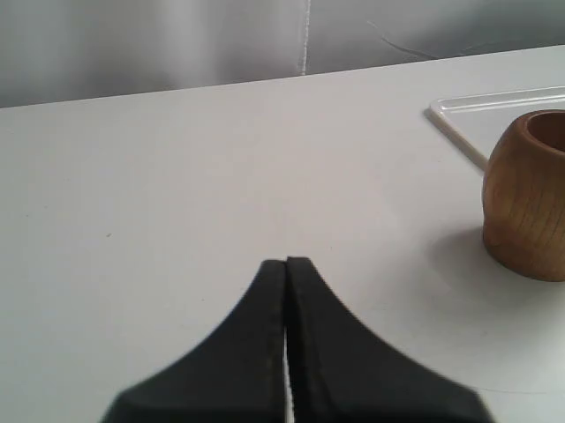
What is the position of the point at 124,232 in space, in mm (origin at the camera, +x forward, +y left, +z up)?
(419, 150, -39)

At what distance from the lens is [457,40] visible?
2.325 feet

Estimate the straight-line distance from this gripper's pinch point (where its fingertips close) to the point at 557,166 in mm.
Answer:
217

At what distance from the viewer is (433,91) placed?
57.4 centimetres

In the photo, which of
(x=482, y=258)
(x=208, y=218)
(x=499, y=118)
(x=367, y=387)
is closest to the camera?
(x=367, y=387)

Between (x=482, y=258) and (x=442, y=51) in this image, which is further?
(x=442, y=51)

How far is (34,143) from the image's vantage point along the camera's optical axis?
551 mm

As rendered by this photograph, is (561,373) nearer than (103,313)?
Yes

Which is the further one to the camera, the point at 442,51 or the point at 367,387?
the point at 442,51

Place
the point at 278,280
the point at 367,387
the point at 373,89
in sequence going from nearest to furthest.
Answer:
the point at 367,387 < the point at 278,280 < the point at 373,89

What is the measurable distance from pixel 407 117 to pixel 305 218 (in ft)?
0.703

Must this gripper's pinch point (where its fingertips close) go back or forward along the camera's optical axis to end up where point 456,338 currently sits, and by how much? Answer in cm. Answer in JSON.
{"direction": "forward", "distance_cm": 17.1}

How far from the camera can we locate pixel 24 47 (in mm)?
604

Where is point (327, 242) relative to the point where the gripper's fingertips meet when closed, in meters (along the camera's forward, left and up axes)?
(0.252, -0.039, -0.012)

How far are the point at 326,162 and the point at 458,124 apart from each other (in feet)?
0.538

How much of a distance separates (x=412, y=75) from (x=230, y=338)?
1.985ft

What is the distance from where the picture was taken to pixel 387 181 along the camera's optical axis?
42.7cm

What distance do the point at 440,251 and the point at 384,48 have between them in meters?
0.441

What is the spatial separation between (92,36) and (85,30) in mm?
11

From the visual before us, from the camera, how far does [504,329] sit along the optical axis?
0.291 metres

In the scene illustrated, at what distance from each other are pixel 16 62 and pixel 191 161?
334mm

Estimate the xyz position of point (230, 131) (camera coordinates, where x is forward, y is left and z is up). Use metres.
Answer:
(0.532, 0.061, 0.074)

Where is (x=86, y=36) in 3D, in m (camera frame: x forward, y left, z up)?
(0.605, 0.268, 0.215)

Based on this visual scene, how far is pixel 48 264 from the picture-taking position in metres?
0.406

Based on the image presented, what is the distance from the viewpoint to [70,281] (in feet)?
1.273

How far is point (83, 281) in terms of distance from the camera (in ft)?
1.265

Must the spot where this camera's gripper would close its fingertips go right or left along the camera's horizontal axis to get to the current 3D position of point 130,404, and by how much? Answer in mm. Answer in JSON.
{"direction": "left", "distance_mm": 20}
